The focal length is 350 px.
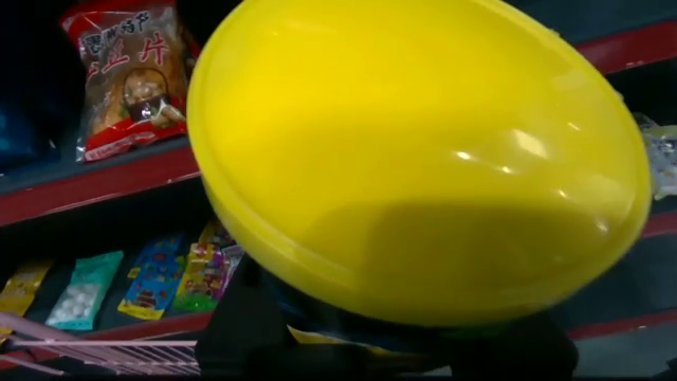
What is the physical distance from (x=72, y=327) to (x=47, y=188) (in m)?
0.48

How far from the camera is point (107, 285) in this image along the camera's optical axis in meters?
0.83

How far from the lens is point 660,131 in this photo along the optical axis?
30.24 inches

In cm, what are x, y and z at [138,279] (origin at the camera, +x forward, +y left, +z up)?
(77.9, 45.9, -19.2)

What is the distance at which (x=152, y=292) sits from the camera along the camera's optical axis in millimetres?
757

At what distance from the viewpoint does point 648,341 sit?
94.1cm

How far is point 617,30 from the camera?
0.38m

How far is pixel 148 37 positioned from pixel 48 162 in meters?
0.23

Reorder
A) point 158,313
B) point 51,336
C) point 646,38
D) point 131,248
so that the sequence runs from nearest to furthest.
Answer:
point 646,38 < point 51,336 < point 158,313 < point 131,248

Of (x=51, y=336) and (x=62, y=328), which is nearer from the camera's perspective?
(x=51, y=336)

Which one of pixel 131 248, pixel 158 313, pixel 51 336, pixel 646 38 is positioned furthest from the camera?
pixel 131 248

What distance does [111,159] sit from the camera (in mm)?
456

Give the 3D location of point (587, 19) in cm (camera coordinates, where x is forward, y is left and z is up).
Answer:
(40.8, -29.5, 21.0)

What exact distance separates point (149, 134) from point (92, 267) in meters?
0.62

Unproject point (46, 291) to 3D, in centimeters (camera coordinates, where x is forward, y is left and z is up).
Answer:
(91.3, 78.5, -25.6)

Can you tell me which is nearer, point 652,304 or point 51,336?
point 51,336

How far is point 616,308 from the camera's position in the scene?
3.105 ft

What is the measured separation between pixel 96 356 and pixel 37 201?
0.26 meters

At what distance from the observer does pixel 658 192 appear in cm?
66.9

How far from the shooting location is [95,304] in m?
0.80

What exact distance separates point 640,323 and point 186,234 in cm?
124.1

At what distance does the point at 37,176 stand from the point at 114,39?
220 millimetres

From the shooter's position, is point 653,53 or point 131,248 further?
point 131,248
